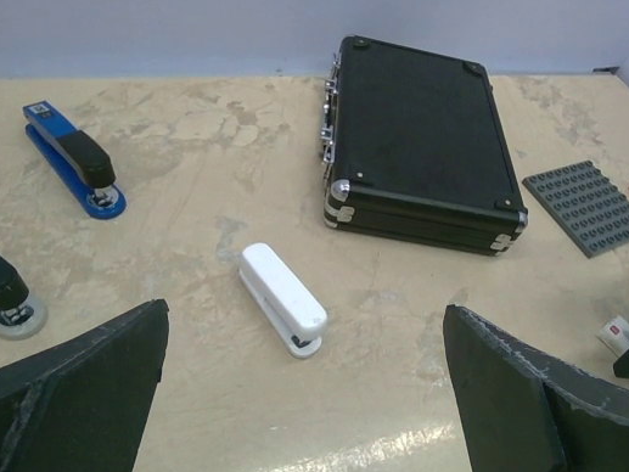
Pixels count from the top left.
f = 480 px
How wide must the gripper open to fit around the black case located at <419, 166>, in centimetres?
21.7 centimetres.
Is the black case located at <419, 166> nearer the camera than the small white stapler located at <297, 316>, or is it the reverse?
The small white stapler.
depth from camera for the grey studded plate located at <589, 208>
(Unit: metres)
0.598 metres.
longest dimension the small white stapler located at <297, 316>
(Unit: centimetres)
10.8 centimetres.
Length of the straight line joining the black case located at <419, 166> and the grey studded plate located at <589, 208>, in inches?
10.2 inches.
